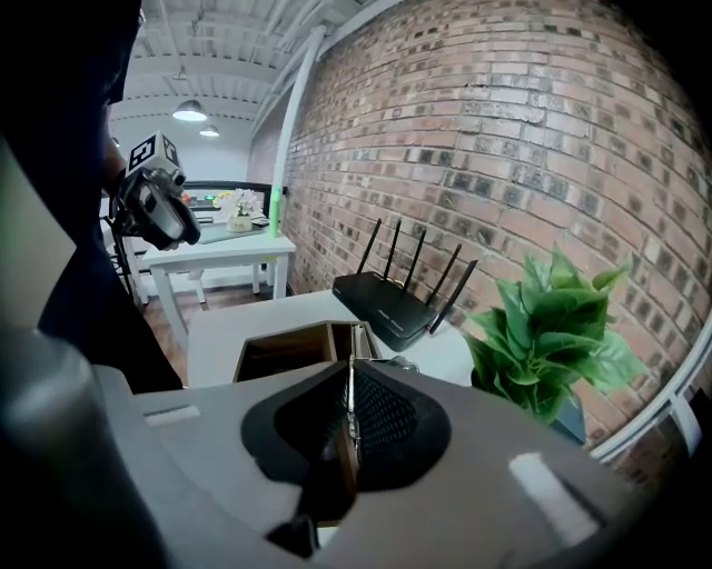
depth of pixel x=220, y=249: 0.513 m.
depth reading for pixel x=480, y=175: 0.337 m.
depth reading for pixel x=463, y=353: 0.349 m.
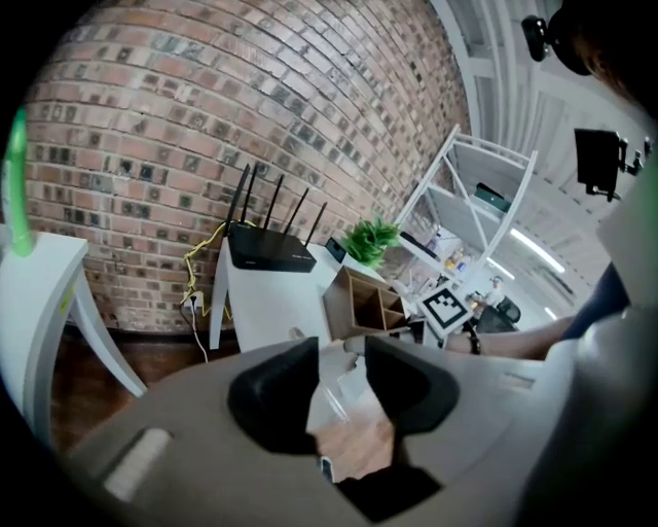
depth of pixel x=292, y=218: 0.540 m.
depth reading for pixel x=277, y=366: 0.064 m.
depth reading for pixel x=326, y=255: 0.706 m.
